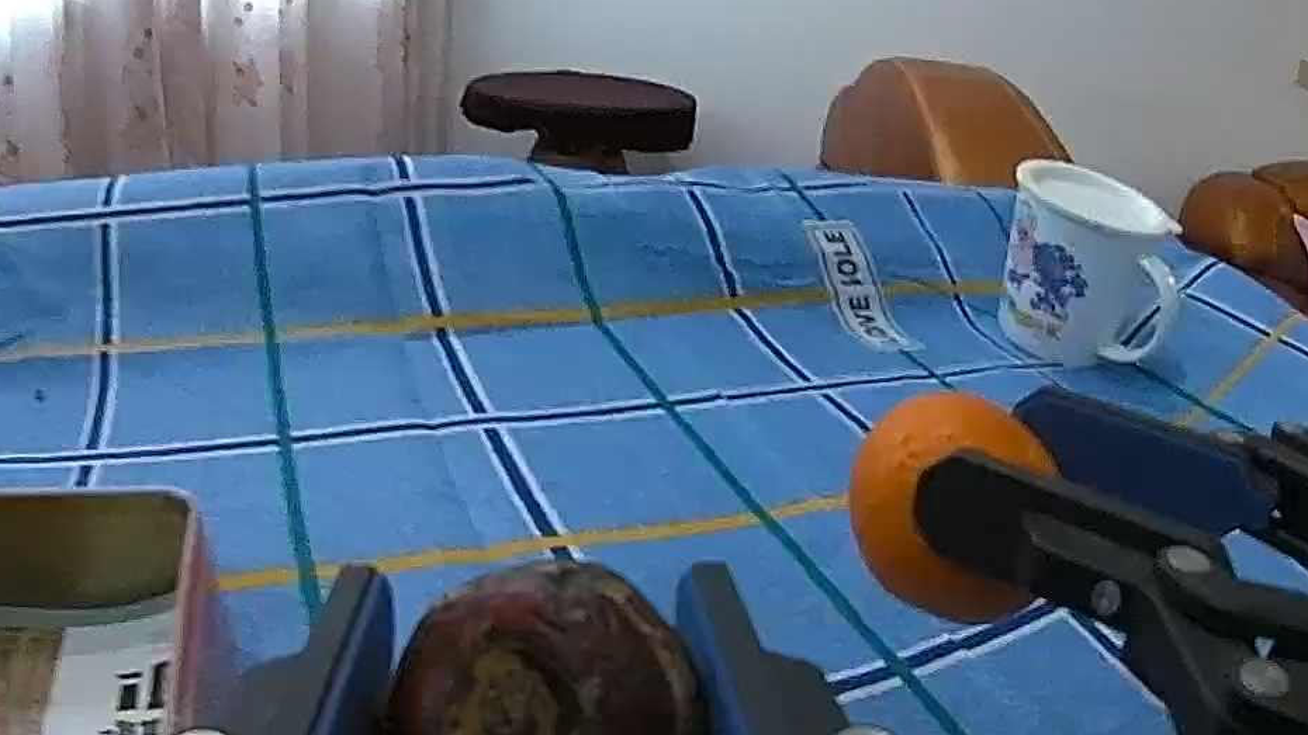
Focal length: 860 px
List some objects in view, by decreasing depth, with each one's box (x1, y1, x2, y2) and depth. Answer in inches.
1. dark round stool: [460, 70, 696, 174], 79.6 in
2. brown leather sofa: [820, 58, 1070, 187], 52.1 in
3. white floral mug: [1000, 160, 1181, 365], 15.2 in

